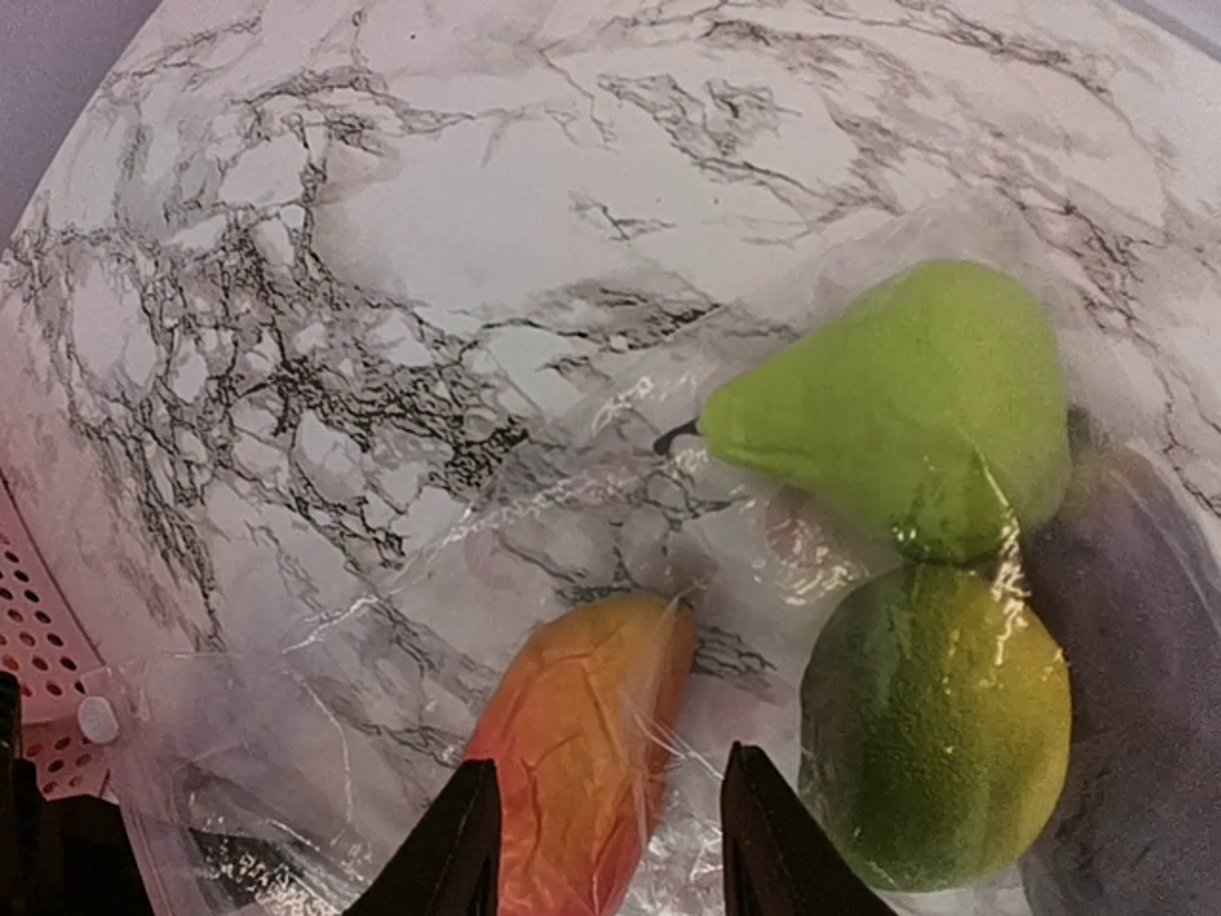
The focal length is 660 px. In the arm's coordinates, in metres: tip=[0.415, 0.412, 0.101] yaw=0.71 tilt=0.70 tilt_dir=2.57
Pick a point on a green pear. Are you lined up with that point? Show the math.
Green pear: at (918, 411)
Where the gripper would land if lowered straight down: (662, 714)
Offset right in the picture ≈ 0.058 m
Offset up in the picture ≈ 0.064 m
Picture right, in the arm's axes = (cos(yaw), sin(yaw)) = (cos(0.71), sin(0.71)) = (0.758, 0.652)
Picture up, in the arm's axes = (-sin(yaw), cos(yaw)) = (-0.652, 0.758)
Move = offset right · picture right + offset up · picture up = 0.058 · (0.758, 0.652) + 0.064 · (-0.652, 0.758) = (0.002, 0.086) m
New position = tip + move = (0.415, 0.412) + (0.002, 0.086) = (0.417, 0.498) m
Distance to move = √(0.002² + 0.086²) = 0.086 m
Lined up (within 0.02 m)? 0.086 ≥ 0.02, so no
